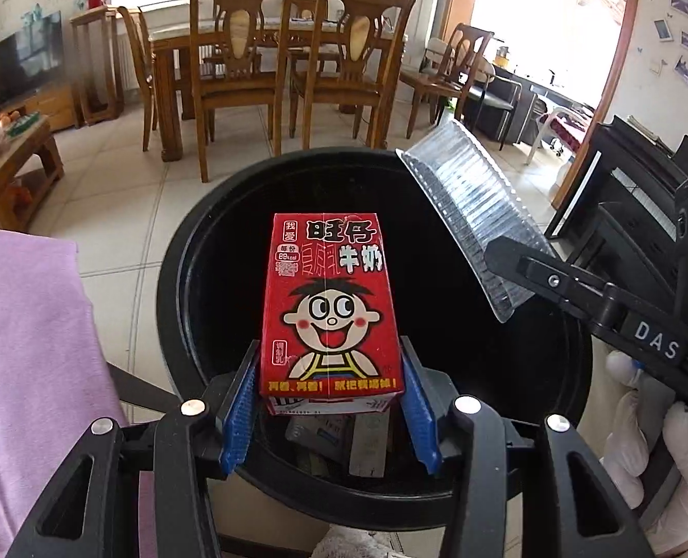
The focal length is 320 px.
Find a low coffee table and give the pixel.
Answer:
(10, 158)

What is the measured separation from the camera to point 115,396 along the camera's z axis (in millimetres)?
106

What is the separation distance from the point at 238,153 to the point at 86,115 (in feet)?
5.939

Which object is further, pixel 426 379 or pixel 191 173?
pixel 191 173

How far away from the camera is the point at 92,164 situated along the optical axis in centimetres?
147.6

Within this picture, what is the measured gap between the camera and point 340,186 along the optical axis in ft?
0.886

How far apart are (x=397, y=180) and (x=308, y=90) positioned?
131.4 cm

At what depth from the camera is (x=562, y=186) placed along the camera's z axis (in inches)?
69.35

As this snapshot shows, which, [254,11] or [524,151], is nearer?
[254,11]

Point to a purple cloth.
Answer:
[2,363]

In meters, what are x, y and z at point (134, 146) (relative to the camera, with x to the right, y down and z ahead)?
(-1.387, -0.876, 1.649)

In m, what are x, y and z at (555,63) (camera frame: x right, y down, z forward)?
(2.715, -2.668, 2.635)

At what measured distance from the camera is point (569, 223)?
150.7cm

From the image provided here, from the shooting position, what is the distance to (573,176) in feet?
5.226

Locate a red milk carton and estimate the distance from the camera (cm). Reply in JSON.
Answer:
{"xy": [330, 309], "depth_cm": 12.3}

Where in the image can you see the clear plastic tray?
(471, 212)

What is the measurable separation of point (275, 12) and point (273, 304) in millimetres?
3382

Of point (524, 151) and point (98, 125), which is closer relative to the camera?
point (98, 125)

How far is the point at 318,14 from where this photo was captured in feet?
3.252

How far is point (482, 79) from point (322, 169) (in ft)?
8.013

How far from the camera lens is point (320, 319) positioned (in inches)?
4.73

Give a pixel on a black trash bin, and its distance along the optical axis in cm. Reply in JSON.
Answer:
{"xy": [182, 285], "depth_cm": 14.4}
